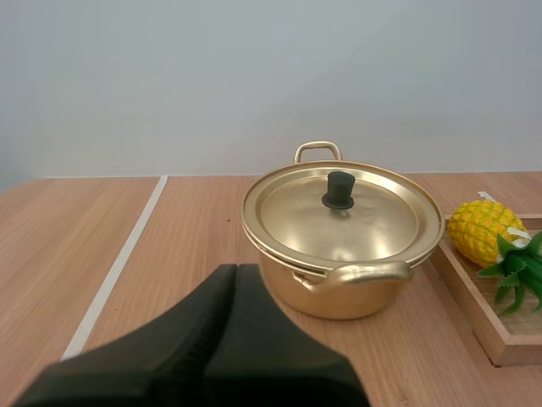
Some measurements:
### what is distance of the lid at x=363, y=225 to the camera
about 26.4 centimetres

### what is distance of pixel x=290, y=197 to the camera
about 30.5 centimetres

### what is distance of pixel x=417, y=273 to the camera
about 32.1 centimetres

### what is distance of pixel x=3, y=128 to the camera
about 44.7 centimetres

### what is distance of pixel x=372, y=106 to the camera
about 44.7 centimetres

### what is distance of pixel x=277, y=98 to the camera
about 43.8 centimetres

